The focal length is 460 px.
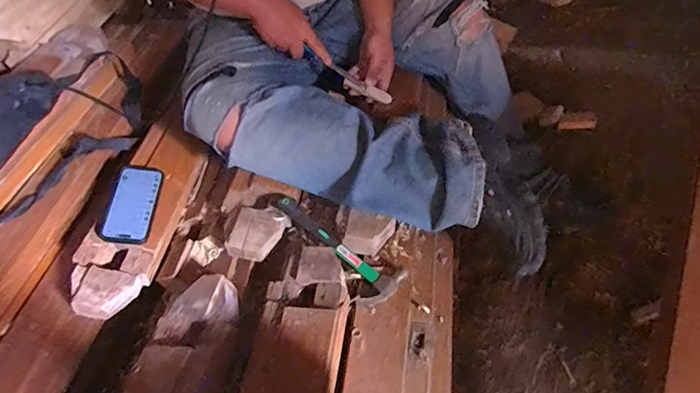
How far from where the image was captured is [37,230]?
0.845 m

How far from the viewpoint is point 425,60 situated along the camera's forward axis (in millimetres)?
1057

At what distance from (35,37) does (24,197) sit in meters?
0.437

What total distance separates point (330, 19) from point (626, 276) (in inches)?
35.85

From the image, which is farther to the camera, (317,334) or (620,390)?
(620,390)

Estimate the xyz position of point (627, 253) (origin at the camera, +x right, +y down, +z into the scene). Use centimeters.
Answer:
(65.9, 13.6, 109.2)

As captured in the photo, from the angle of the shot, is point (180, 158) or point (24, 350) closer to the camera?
point (24, 350)

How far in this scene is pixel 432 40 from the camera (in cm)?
104.0

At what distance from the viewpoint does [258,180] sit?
891 mm

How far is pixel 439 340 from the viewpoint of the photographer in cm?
75.3

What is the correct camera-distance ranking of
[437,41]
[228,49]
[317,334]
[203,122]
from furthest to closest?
[437,41], [228,49], [203,122], [317,334]

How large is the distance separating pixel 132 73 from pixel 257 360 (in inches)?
32.13

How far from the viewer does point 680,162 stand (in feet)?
3.577

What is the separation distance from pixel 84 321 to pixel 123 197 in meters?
0.228

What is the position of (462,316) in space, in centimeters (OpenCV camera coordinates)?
(26.1, 27.9, 106.9)

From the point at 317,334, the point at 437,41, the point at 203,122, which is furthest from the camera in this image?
the point at 437,41

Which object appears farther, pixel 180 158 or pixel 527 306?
pixel 527 306

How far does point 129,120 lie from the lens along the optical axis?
108.1cm

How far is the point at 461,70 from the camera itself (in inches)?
42.17

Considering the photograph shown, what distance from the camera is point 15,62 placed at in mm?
1087

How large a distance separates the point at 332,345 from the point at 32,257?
22.58 inches

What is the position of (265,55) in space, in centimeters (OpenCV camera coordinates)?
(-17.1, -28.6, 93.1)

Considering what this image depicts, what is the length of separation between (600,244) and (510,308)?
0.954 feet
